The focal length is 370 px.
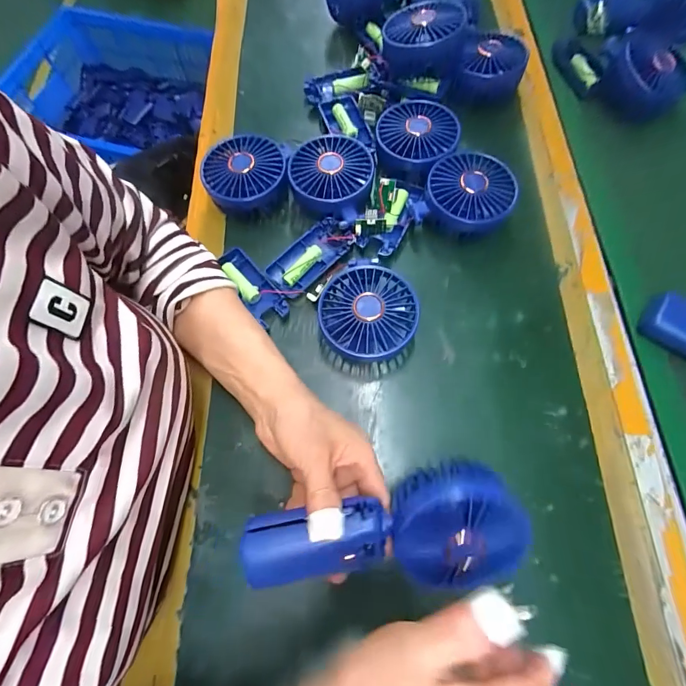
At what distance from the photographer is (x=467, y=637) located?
17.6 cm

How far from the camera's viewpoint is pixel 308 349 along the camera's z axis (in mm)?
347

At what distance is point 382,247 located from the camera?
14.72 inches

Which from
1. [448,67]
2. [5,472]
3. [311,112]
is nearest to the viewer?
[5,472]

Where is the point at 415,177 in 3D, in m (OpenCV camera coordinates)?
(0.077, -0.177, 0.394)

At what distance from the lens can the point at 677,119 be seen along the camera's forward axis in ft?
1.584

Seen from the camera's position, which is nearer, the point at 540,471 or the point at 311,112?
the point at 540,471

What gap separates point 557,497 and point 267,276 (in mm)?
318

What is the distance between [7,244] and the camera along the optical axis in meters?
0.166

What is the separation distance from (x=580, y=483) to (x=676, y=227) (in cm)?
59.8

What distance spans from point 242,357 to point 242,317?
0.036 meters

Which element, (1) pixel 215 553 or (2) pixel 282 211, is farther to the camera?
(2) pixel 282 211

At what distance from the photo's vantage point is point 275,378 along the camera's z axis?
27.6cm

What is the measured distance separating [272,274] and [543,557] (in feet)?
1.091

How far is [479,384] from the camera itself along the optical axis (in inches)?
13.16

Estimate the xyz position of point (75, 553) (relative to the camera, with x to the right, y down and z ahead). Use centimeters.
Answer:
(-12.7, 10.0, 17.5)

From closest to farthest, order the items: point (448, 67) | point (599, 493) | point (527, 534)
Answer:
point (527, 534), point (599, 493), point (448, 67)

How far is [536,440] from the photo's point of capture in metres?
0.315

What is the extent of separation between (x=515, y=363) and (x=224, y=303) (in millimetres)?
263

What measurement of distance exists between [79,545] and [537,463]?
31.7cm

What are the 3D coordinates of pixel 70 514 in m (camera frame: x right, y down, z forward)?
(-0.131, 0.083, 0.178)

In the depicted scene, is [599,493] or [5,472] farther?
[599,493]

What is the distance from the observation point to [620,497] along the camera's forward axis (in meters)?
0.294
